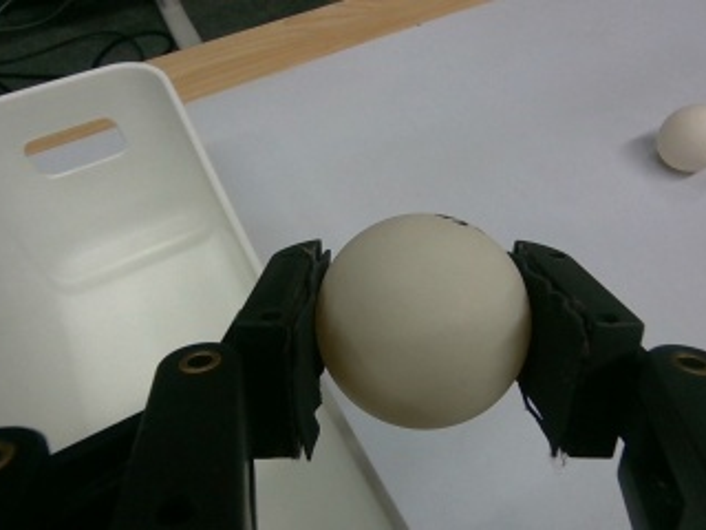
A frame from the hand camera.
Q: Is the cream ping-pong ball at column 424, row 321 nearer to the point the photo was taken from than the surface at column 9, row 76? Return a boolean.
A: True
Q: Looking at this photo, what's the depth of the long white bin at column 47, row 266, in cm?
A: 25.3 cm.
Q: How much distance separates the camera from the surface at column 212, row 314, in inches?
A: 9.8 in.
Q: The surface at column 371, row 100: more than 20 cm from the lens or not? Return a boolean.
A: True
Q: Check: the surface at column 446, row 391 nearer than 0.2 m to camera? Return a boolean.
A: True
